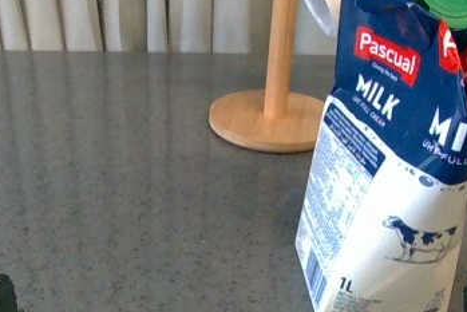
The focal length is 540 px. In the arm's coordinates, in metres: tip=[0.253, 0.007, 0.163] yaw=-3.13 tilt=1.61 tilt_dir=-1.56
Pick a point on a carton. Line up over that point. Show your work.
Carton: pixel (404, 122)
Going straight down, the gripper lands: below the picture
Error right in the picture ≈ 0.092 m
Error up in the picture ≈ 0.142 m
Picture right, in the arm's axes = (cos(yaw), sin(yaw)) = (cos(-3.13), sin(-3.13)) = (-1.000, -0.012)
Picture up, in the arm's axes = (-sin(yaw), cos(yaw)) = (0.012, -1.000)
Move = error right · picture right + error up · picture up = 0.092 · (-1.000, -0.012) + 0.142 · (0.012, -1.000) = (-0.090, -0.143) m
Goal = tip + move = (0.253, 0.007) + (-0.090, -0.143) = (0.163, -0.136) m
Length of the move = √((-0.090)² + (-0.143)²) = 0.169 m
Already lined up (within 0.02 m)? 0.169 ≥ 0.02, so no
